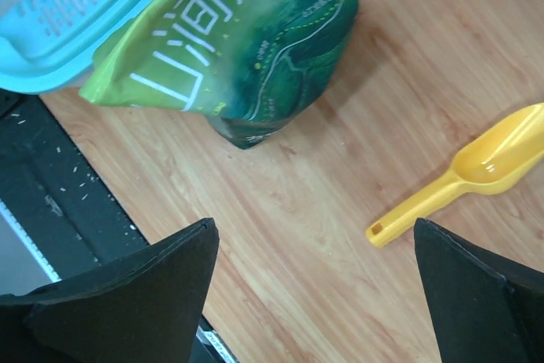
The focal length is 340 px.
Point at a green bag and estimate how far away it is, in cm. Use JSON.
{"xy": [230, 60], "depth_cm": 23.9}
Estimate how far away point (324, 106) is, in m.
0.38
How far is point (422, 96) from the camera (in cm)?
36.9
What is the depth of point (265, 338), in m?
0.40
